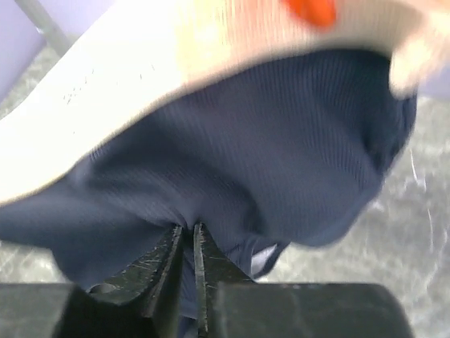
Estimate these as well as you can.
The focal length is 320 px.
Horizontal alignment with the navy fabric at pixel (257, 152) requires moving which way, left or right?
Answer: right
